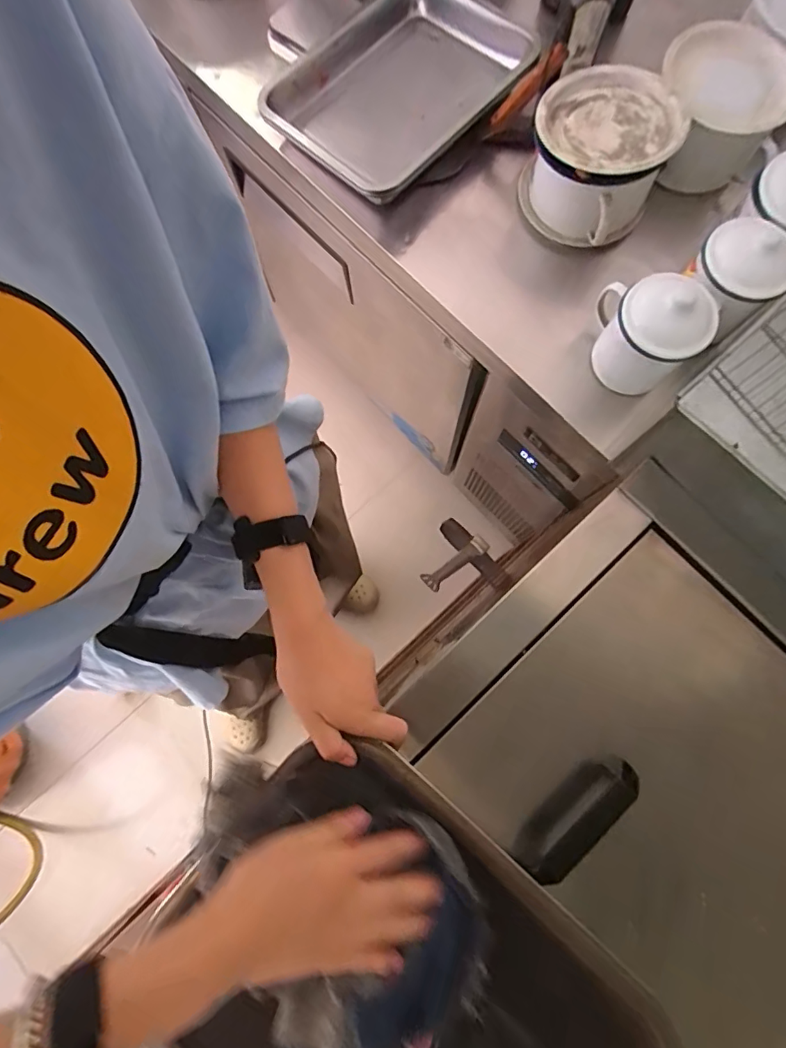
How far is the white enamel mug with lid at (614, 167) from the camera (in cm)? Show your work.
Edge pixels: (604, 63), (604, 247)
Actual size ≈ 24.4 cm
Size in pixels = 247 − 63 = 184 px
Focal length ≈ 480 px
Distance = focal length × actual size / size in pixels = 480 × 24.4 / 184 = 63.7 cm
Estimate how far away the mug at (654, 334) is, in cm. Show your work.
Edge pixels: (596, 317), (720, 317)
Actual size ≈ 14.9 cm
Size in pixels = 720 − 596 = 124 px
Distance = focal length × actual size / size in pixels = 480 × 14.9 / 124 = 57.7 cm
